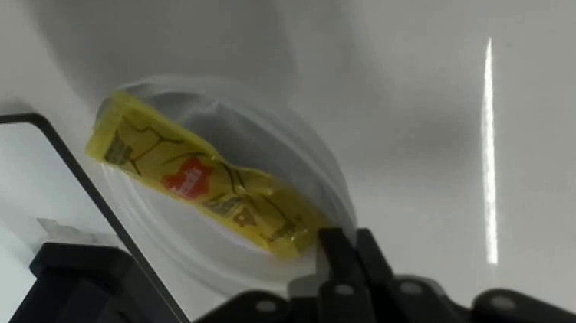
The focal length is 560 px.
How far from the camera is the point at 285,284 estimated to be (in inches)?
7.59

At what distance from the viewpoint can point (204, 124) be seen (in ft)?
0.546

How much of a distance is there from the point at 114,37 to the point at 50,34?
25 millimetres

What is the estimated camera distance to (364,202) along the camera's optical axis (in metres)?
0.199

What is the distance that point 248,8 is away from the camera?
0.513 ft

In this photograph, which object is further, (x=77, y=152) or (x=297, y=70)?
(x=77, y=152)

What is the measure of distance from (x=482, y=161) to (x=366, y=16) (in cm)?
5.7

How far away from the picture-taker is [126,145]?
0.147 metres

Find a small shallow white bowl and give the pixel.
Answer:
(197, 246)

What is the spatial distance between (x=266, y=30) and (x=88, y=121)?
0.089 metres

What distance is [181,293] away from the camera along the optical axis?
0.959ft

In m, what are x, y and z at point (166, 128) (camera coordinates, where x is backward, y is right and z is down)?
(-0.149, -0.033, -0.009)

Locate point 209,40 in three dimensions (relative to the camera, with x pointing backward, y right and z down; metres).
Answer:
(-0.167, -0.023, -0.036)

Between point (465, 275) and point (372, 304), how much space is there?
0.332 ft

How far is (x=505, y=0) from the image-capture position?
0.137m

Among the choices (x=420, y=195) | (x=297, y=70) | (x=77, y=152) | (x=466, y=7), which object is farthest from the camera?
(x=77, y=152)

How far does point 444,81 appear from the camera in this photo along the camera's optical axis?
0.156 metres

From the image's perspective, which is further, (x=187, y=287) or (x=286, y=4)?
(x=187, y=287)
